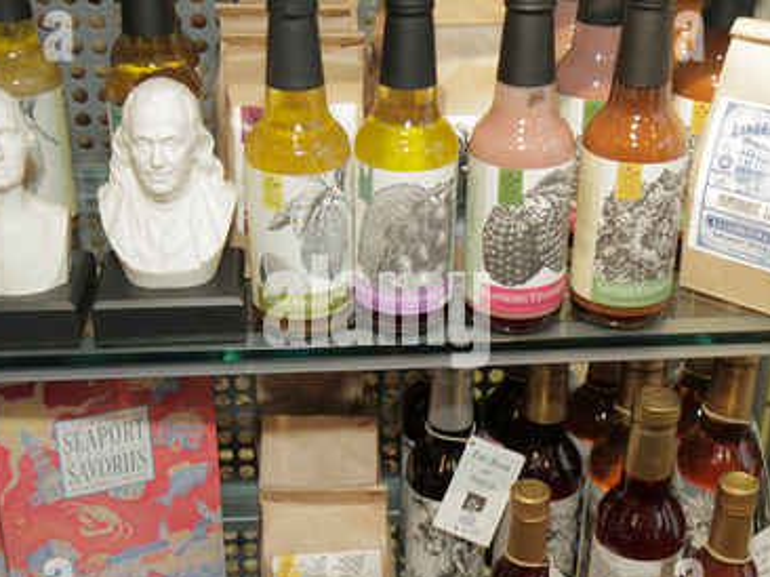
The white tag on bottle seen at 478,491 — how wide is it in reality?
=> roughly 0.05 m
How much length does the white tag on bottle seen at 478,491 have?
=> roughly 0.08 m
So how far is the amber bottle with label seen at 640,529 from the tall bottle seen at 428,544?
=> roughly 0.19 m
